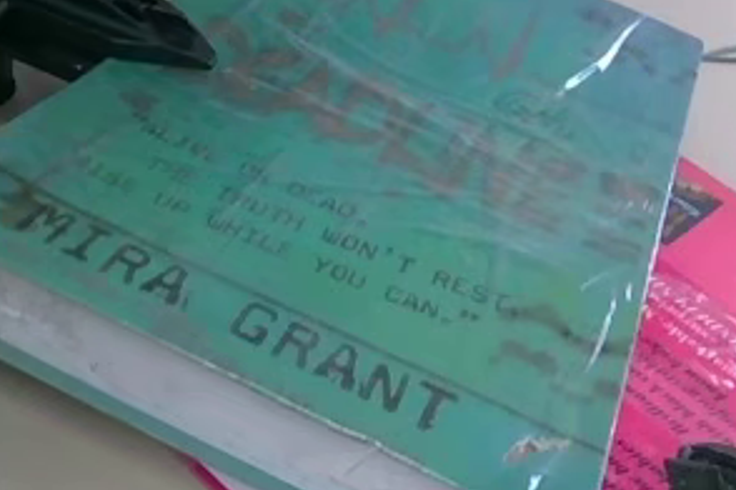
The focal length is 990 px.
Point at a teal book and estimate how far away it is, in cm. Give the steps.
Position in the image: (344, 258)
Edge pixels: (78, 84), (633, 338)
Size in the image = √((633 - 78)² + (338 - 84)²) = 610 px
True size ≈ 16.0 cm
Distance from the camera = focal length × true size / size in the image = 990 × 16.0 / 610 = 26.0 cm
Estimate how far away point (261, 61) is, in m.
0.295
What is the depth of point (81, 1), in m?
0.278
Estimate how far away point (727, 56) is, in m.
0.482
